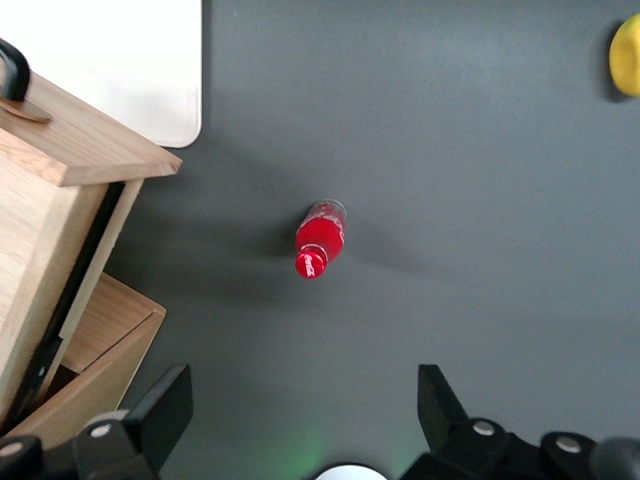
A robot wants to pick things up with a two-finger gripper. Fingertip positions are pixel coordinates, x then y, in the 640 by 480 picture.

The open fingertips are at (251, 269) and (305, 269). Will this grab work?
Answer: No

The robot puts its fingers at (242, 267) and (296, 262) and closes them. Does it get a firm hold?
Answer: No

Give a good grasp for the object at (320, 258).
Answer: [[291, 240], [340, 257]]

